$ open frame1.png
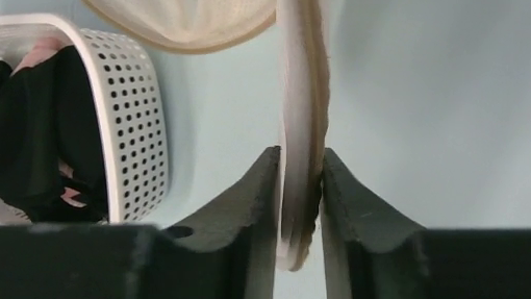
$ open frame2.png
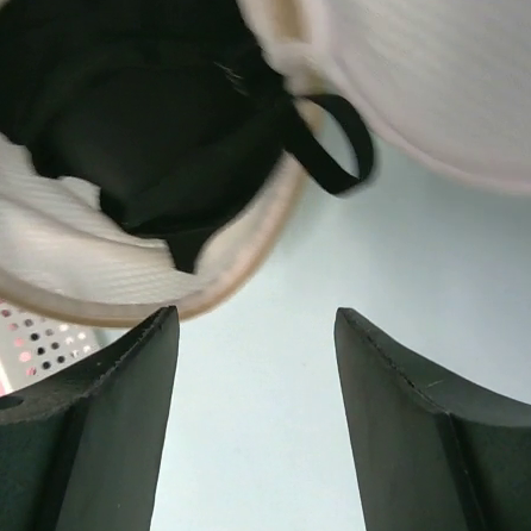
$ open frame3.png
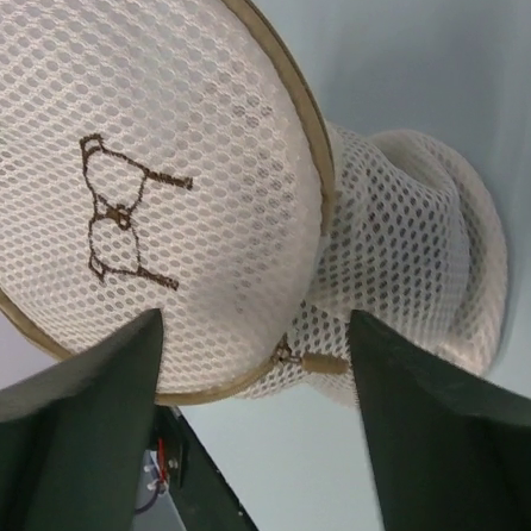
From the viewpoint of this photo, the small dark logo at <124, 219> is 0.163 m away.
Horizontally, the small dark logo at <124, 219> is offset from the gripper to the left.
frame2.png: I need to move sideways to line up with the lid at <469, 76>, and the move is 0.068 m right.
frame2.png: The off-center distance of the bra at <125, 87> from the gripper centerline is 0.048 m left.
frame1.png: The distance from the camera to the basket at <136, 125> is 0.378 m.
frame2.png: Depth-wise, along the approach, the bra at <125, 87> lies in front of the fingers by 0.077 m.
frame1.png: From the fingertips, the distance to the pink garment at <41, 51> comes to 0.403 m.
